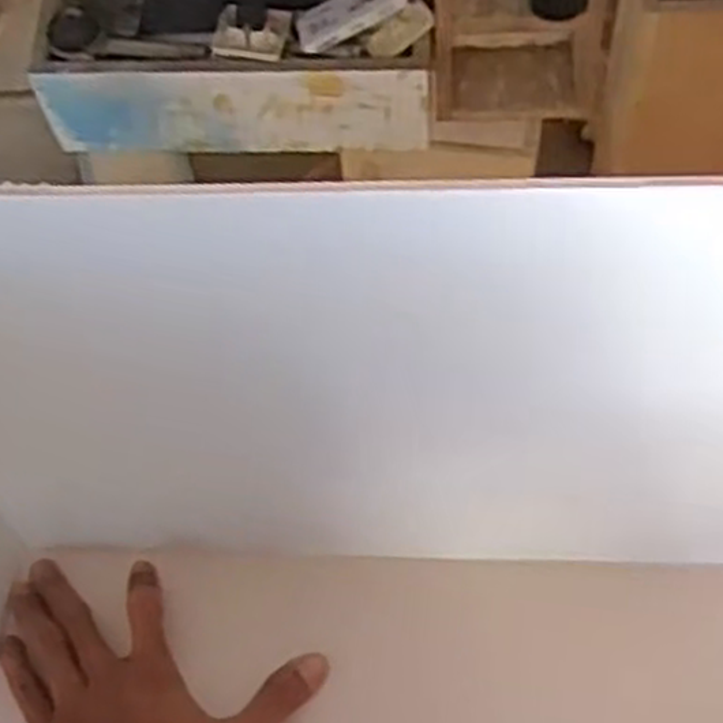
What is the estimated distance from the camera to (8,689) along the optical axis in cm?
54.8

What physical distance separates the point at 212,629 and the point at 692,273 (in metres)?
0.326

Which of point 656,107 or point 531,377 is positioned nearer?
point 531,377

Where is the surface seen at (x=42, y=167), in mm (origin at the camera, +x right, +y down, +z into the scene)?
(-619, -369, 2110)

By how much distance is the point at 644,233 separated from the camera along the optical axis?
55.5 centimetres

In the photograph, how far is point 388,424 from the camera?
58.9 cm

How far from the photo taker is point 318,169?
182.9 centimetres

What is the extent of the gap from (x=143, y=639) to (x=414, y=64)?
84.3cm

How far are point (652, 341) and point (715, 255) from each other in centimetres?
5.3

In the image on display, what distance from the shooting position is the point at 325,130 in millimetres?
1276

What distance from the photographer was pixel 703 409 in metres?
0.555

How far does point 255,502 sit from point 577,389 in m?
0.189

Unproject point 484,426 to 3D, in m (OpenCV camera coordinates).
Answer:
(0.069, 0.038, 0.589)

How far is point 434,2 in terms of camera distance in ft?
3.903

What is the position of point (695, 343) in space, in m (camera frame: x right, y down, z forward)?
(0.173, -0.008, 0.552)

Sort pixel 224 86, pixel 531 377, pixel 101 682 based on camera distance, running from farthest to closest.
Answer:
pixel 224 86 > pixel 531 377 > pixel 101 682

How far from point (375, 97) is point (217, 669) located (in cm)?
81.2

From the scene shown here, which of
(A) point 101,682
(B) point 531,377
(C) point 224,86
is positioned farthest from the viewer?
(C) point 224,86

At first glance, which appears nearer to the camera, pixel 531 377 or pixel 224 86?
pixel 531 377

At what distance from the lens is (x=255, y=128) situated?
127.7cm

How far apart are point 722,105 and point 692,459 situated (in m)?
0.808

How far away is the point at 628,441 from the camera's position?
57.2 cm

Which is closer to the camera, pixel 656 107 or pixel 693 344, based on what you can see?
pixel 693 344
